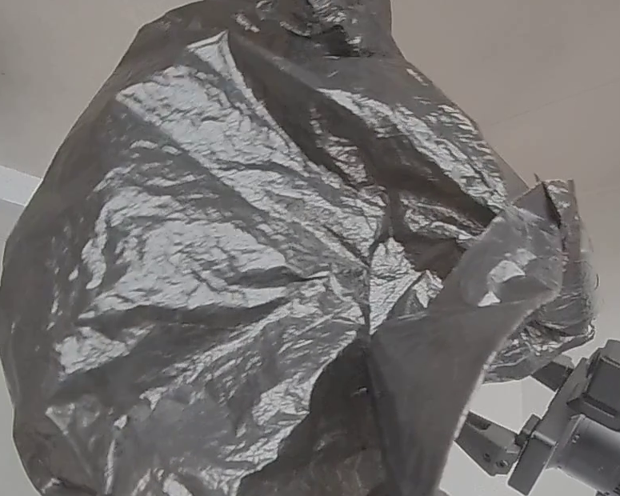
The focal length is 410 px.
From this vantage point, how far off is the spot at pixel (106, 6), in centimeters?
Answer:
43.3 cm
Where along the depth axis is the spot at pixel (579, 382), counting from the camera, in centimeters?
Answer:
20.7 cm
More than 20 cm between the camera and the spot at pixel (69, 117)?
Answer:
yes
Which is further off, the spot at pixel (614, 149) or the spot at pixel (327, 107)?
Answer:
the spot at pixel (614, 149)
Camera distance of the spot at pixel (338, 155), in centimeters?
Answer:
15.9 cm
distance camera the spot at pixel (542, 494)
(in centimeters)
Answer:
78.9 cm
